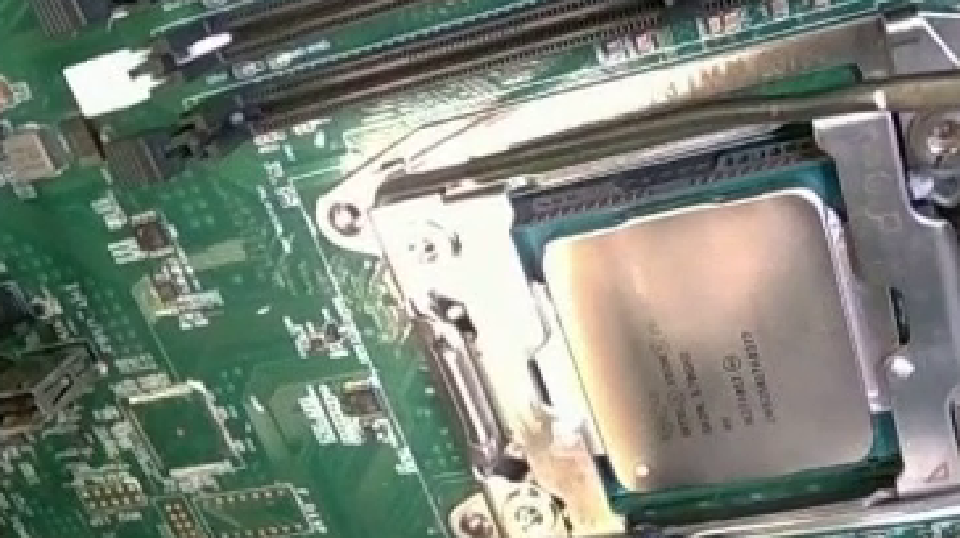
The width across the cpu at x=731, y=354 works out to 0.038 metres.
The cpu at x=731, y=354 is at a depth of 0.140 metres.
